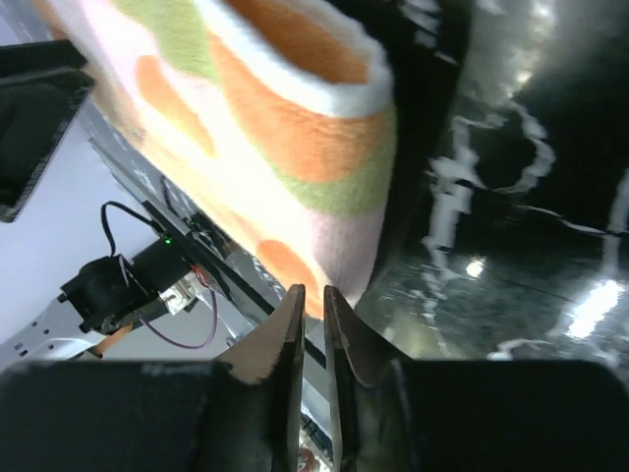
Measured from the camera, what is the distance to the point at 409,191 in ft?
0.334

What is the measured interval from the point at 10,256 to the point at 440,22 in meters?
0.840

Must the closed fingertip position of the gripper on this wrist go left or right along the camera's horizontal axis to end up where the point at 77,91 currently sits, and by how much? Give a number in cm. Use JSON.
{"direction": "left", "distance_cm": 12.2}

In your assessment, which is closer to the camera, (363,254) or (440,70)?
(440,70)

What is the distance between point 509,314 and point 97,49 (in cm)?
20.8

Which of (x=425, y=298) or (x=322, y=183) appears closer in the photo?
(x=322, y=183)

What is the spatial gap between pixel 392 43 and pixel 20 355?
1.694ft

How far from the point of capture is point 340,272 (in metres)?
0.128

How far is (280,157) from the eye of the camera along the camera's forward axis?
0.338 ft

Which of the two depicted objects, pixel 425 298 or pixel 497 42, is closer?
pixel 497 42

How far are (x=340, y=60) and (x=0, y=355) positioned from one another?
20.62 inches

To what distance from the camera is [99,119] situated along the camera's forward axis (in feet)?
1.401

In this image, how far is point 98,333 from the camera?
463mm

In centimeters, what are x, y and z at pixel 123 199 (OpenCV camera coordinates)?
(-38.7, -8.2, 76.0)

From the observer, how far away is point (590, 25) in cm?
5.1

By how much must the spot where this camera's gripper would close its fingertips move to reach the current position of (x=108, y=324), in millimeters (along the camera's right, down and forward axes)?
(-252, 82, 312)

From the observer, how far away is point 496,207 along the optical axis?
0.083m

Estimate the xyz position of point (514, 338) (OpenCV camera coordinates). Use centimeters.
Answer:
(5.6, 2.8, 10.9)

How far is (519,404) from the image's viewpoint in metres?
0.031

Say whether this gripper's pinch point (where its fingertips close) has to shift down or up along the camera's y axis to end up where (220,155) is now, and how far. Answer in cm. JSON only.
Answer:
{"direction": "up", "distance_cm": 5.1}

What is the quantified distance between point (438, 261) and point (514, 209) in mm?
35

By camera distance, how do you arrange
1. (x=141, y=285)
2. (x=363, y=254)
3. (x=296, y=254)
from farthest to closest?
(x=141, y=285)
(x=296, y=254)
(x=363, y=254)

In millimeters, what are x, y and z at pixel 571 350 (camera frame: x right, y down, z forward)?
(62, 27, 94)

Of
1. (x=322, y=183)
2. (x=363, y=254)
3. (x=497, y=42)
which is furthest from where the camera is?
(x=363, y=254)

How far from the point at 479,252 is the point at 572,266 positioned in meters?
0.022

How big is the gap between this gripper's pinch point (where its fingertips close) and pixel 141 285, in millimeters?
404

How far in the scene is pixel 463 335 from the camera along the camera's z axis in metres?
0.129
